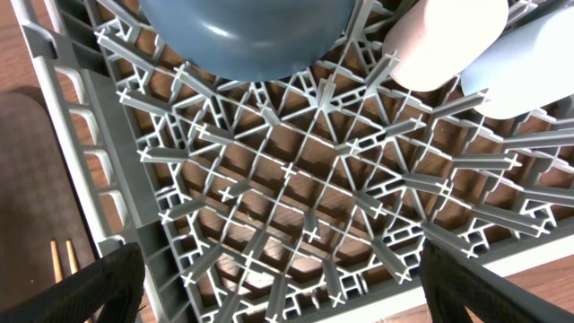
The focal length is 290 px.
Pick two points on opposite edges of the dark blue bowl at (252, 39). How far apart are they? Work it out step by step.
Physical size ≈ 14.7 cm
Edges: (164, 40), (335, 40)
Size in the image = 335 - 164 = 171 px
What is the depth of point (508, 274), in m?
0.274
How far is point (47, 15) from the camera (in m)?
0.339
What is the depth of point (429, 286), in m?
0.091
